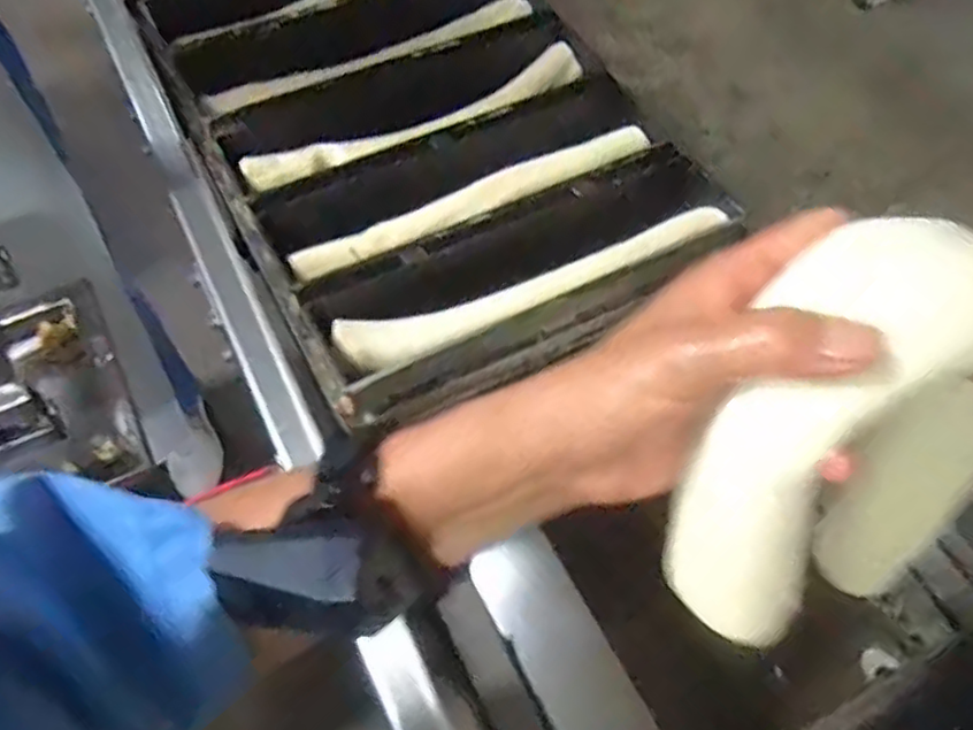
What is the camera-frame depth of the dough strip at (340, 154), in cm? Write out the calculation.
Edge pixels: (244, 182), (577, 60)
Actual size across the view ≈ 32.9 cm
Size in pixels = √((577 − 244)² + (182 − 60)²) = 355 px
Focal length ≈ 750 px
Depth = focal length × actual size / size in pixels = 750 × 32.9 / 355 = 69.5 cm
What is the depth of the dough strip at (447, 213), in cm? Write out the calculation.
Edge pixels: (292, 272), (644, 132)
Actual size across the view ≈ 33.2 cm
Size in pixels = √((644 − 292)² + (272 − 132)²) = 379 px
Depth = focal length × actual size / size in pixels = 750 × 33.2 / 379 = 65.7 cm
